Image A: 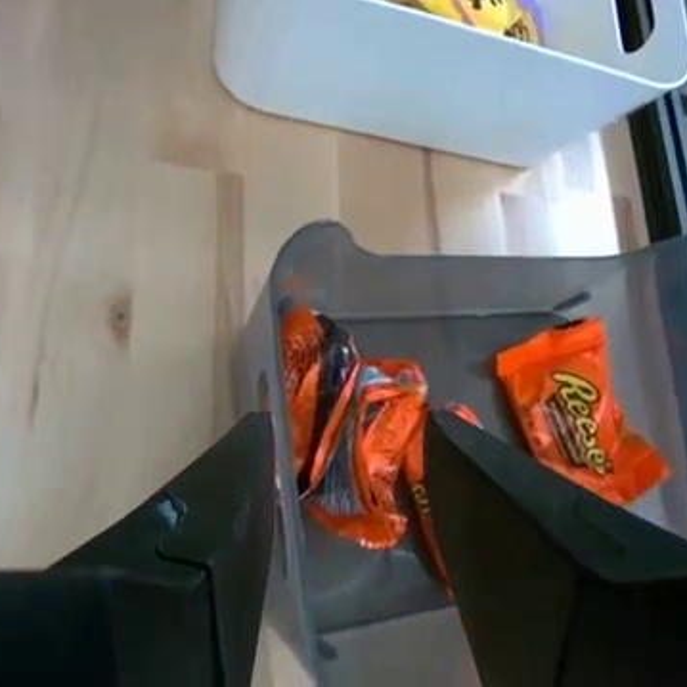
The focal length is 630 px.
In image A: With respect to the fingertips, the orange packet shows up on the right side of the frame.
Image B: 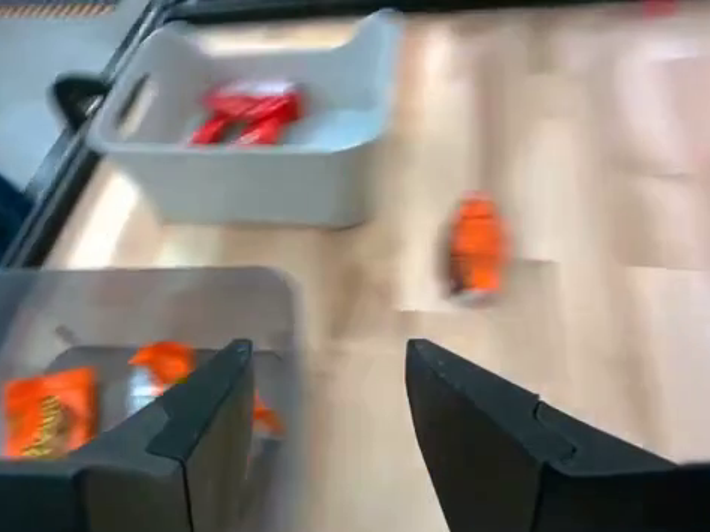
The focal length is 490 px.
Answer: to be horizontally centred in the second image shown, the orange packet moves right.
